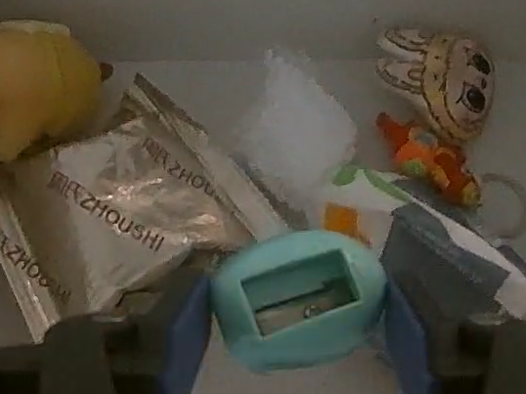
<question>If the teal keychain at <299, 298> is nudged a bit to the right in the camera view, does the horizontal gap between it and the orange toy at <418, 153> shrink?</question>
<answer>yes</answer>
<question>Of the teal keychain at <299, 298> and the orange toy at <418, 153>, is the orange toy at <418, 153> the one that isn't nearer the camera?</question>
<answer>yes</answer>
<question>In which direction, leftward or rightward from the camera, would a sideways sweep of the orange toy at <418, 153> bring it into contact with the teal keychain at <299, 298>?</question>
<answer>leftward</answer>
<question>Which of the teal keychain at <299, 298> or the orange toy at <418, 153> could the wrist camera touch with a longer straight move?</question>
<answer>the orange toy</answer>
